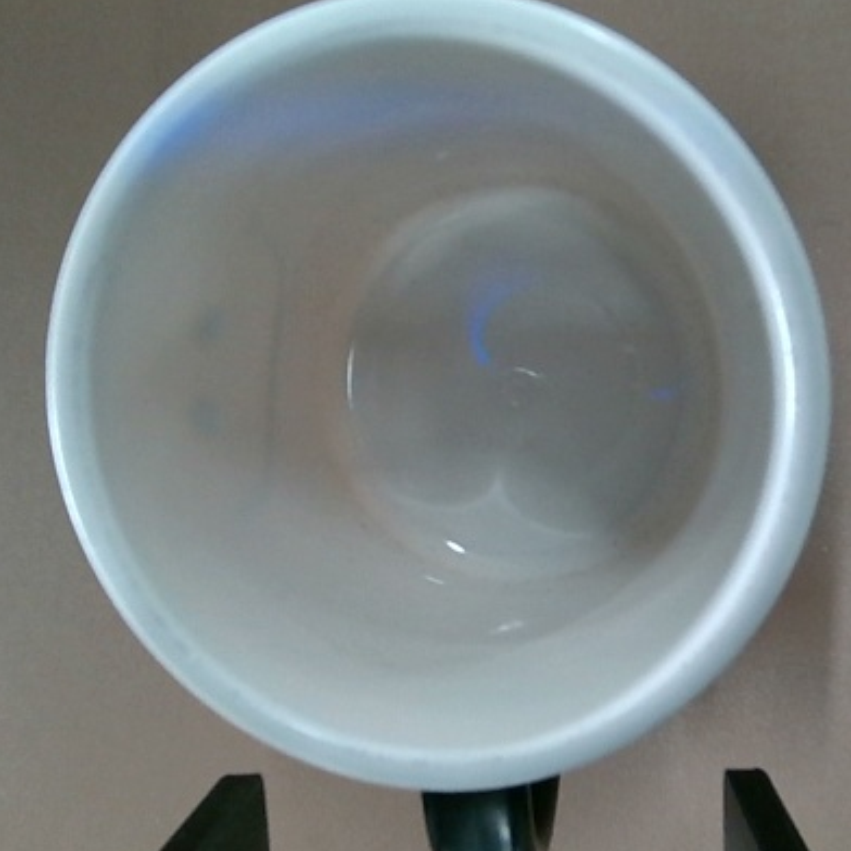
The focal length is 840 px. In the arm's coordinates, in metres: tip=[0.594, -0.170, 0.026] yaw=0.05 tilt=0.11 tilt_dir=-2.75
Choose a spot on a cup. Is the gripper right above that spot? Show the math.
Cup: pixel (439, 350)
Spot straight below the gripper: (517, 723)
Error right in the picture ≈ -0.016 m
Error up in the picture ≈ 0.085 m
Picture right, in the arm's axes = (cos(yaw), sin(yaw)) = (cos(0.05), sin(0.05)) = (0.999, 0.050)
Picture up, in the arm's axes = (-sin(yaw), cos(yaw)) = (-0.050, 0.999)
Move = error right · picture right + error up · picture up = -0.016 · (0.999, 0.050) + 0.085 · (-0.050, 0.999) = (-0.020, 0.084) m
New position = tip + move = (0.594, -0.170) + (-0.020, 0.084) = (0.574, -0.086) m
Length of the move = √((-0.020)² + 0.084²) = 0.086 m
Lined up (within 0.02 m)? 0.086 ≥ 0.02, so no
